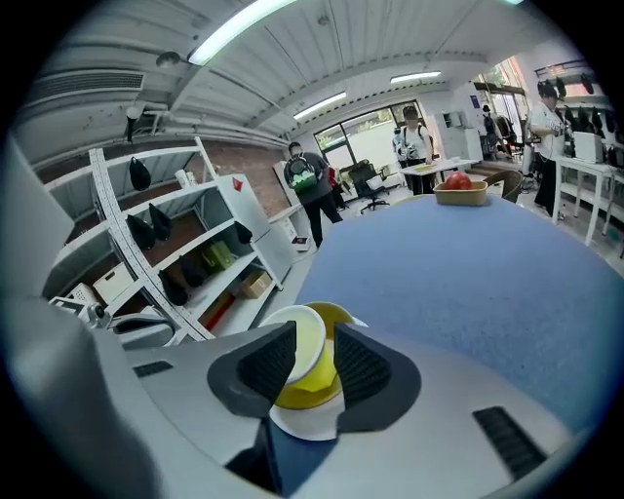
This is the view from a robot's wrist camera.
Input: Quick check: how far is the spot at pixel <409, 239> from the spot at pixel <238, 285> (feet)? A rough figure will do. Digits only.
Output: 7
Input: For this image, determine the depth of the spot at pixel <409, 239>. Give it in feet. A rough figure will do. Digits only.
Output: 1
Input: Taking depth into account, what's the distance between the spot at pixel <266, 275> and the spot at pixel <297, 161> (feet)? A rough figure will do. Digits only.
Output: 5
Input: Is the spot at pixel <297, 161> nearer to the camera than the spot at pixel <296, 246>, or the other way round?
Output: spot at pixel <297, 161>
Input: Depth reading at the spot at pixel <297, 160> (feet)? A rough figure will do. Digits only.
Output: 5
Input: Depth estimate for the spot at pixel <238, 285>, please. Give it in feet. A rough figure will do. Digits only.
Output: 6
